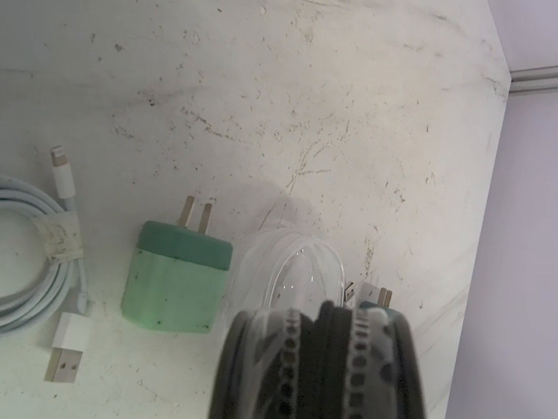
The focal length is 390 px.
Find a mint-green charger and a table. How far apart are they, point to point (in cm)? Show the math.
Mint-green charger: pixel (175, 284), depth ≈ 18.1 cm
Table: pixel (317, 83), depth ≈ 28.4 cm
Gap in the image plane ≈ 14.2 cm
Depth gap = 28.4 − 18.1 = 10.3 cm
Straight-line distance = √(gap in the image plane² + depth gap²) = √(14.2² + 10.3²) = 17.5 cm
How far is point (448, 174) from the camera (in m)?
0.512
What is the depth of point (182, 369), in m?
0.222
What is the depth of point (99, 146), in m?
0.173
